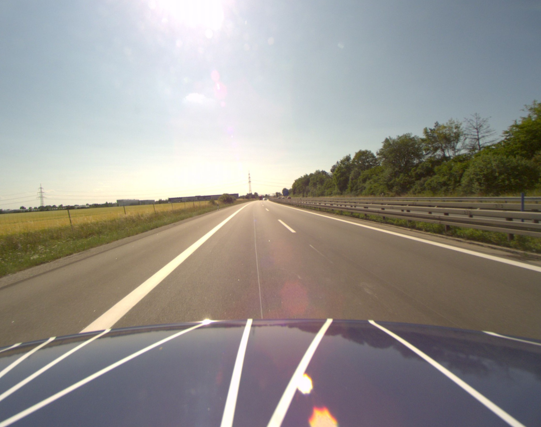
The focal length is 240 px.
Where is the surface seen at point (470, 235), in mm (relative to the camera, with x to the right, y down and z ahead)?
(6107, 651, 7926)

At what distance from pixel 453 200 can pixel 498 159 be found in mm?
6365

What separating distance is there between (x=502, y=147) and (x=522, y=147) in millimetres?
1439

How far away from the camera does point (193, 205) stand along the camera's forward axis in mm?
34739

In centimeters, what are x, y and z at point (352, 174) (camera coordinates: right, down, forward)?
(2117, -1050, 6399)

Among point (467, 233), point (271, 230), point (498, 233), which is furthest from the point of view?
point (271, 230)

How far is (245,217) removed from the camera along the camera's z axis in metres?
20.1

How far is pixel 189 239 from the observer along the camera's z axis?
961 cm

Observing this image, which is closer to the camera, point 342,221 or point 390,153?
point 342,221

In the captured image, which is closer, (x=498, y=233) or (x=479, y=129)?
(x=498, y=233)

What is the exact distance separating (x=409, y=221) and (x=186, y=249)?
8.87m

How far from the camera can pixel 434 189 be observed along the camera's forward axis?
34.6 meters

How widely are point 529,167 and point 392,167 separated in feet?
77.0

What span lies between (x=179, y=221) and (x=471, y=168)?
1268 inches

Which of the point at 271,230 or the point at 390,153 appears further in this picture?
the point at 390,153

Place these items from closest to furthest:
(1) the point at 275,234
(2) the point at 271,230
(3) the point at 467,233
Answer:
(3) the point at 467,233
(1) the point at 275,234
(2) the point at 271,230

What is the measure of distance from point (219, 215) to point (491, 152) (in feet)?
106

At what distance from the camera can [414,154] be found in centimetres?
4495

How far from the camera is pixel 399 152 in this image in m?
43.5

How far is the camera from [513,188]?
2523 cm

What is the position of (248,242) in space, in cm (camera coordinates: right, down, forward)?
(-87, 107, 873)

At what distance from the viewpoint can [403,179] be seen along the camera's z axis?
41.6m

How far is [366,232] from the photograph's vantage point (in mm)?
11158
